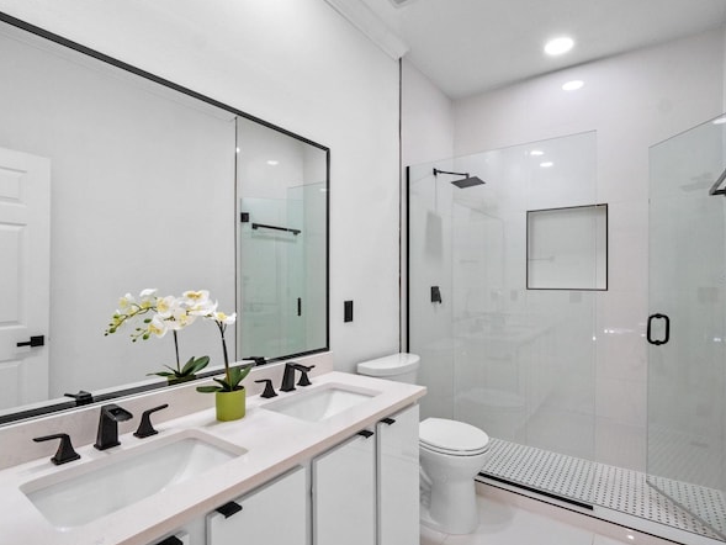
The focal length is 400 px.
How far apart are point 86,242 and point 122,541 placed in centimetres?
83

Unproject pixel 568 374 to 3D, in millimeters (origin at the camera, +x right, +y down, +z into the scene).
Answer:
(1351, 668, 2569)

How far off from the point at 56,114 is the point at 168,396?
2.98 feet

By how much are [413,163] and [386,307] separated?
1089 mm

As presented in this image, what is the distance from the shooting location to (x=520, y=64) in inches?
113

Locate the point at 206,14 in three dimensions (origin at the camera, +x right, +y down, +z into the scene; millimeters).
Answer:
(-596, -985, 1548)

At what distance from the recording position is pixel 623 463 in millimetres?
2591

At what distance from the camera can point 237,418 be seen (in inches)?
53.2

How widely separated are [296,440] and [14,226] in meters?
0.94

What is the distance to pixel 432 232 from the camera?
288 cm

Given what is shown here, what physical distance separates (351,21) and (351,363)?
1.94 metres

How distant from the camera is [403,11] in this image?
232cm

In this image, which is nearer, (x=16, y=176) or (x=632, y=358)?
(x=16, y=176)

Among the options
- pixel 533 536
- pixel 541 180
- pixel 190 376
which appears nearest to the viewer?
pixel 190 376

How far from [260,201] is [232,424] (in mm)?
926

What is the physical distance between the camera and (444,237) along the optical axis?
2.87 meters

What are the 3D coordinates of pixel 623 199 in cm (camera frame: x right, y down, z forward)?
(177, -50, 268)

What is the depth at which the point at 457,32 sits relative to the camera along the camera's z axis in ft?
8.24

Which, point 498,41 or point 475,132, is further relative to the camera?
point 475,132

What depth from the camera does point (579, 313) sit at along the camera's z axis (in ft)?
8.04

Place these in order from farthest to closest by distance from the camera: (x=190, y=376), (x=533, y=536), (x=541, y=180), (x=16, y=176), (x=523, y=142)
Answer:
(x=523, y=142)
(x=541, y=180)
(x=533, y=536)
(x=190, y=376)
(x=16, y=176)

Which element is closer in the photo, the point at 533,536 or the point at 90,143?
the point at 90,143

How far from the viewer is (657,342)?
2255 millimetres
